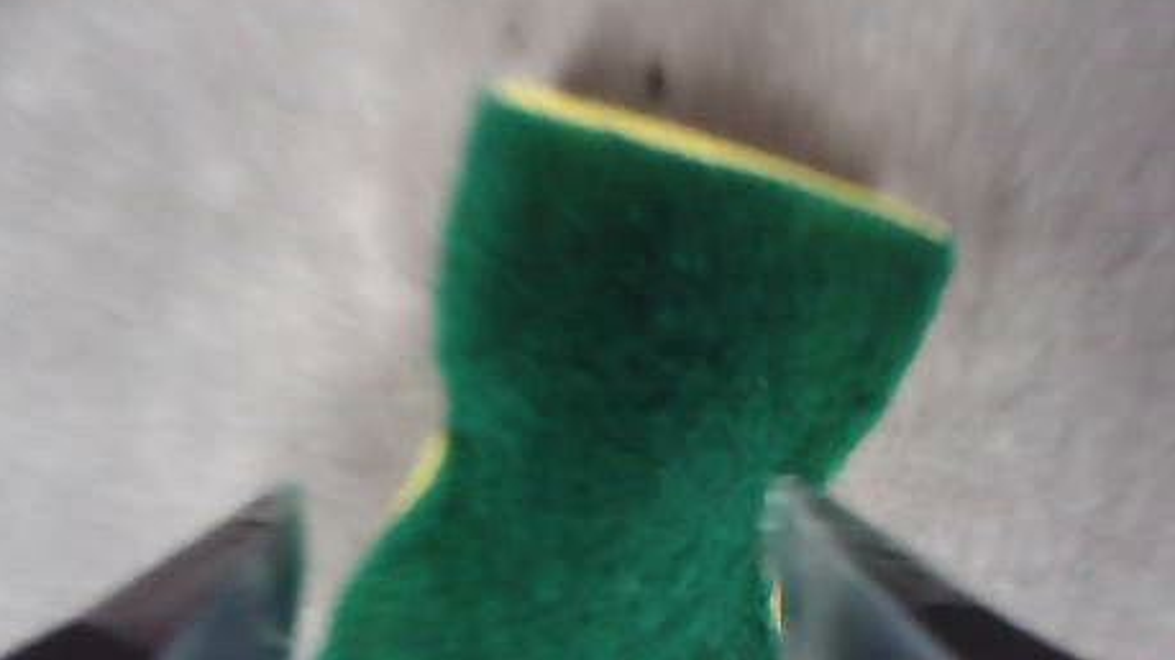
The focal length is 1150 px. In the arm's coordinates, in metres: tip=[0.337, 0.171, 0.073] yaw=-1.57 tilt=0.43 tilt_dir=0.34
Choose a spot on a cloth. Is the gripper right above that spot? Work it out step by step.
Cloth: at (636, 477)
Going straight down, the gripper lands at: (564, 489)
Offset right in the picture ≈ 0.010 m
Offset up in the picture ≈ 0.002 m
Picture right, in the arm's axes = (cos(yaw), sin(yaw)) = (cos(-1.57), sin(-1.57)) = (0.001, -1.000)
Picture up, in the arm's axes = (-sin(yaw), cos(yaw)) = (1.000, 0.001)
Move = offset right × picture right + offset up × picture up = 0.010 × (0.001, -1.000) + 0.002 × (1.000, 0.001) = (0.002, -0.010) m
Target = tip + move = (0.337, 0.171) + (0.002, -0.010) = (0.339, 0.161) m
Distance to move = √(0.002² + (-0.010)²) = 0.010 m
Lined up (within 0.02 m)? 0.010 < 0.02, so yes
